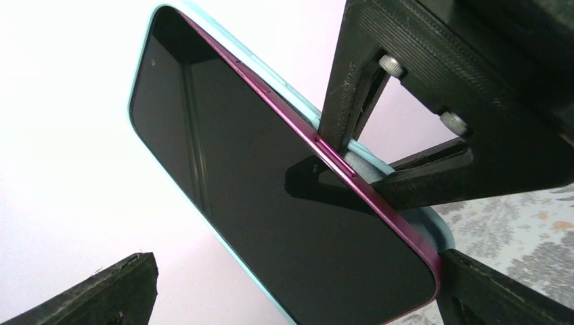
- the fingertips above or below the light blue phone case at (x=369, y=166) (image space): below
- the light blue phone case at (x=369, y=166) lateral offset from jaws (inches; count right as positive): 1.1
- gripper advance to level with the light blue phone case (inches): 0.9
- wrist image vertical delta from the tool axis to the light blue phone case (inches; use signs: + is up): 1.0
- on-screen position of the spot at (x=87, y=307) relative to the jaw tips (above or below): below
